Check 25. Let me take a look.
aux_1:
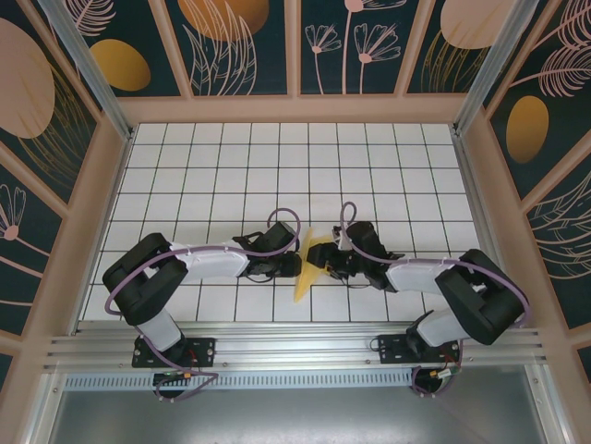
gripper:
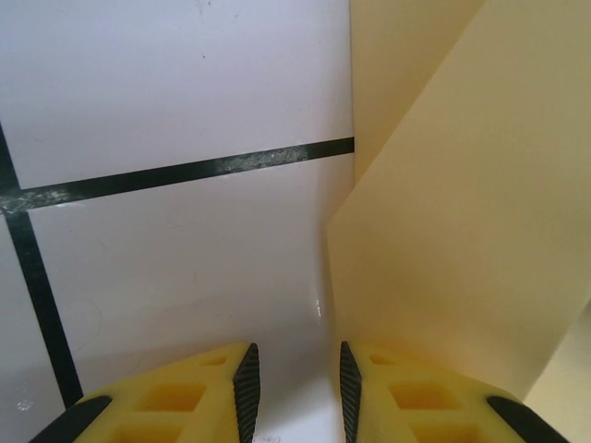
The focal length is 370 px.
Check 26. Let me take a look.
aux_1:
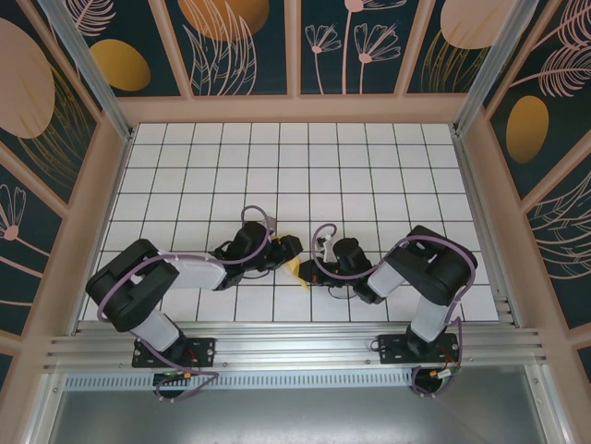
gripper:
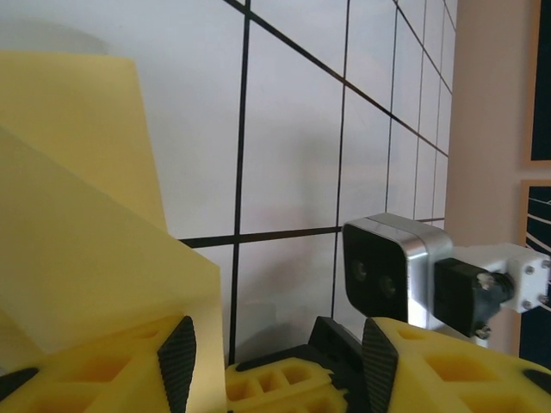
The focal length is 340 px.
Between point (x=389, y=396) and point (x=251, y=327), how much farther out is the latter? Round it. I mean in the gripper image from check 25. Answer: ~1 in.
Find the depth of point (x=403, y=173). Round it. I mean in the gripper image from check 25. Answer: ~4 in.
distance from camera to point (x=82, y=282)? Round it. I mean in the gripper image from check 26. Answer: ~3 in.
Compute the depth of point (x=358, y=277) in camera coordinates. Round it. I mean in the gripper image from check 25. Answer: ~4 in.
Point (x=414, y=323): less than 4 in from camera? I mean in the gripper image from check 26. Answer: No.
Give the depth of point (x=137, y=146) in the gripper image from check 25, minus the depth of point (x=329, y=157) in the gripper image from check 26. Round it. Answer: -6 in.
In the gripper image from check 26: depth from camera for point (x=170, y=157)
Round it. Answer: ~5 in.
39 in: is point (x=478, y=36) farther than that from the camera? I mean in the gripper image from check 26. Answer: No.
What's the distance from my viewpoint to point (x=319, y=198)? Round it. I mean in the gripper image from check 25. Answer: ~4 in.
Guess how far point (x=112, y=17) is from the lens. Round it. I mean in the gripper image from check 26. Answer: ~4 in.
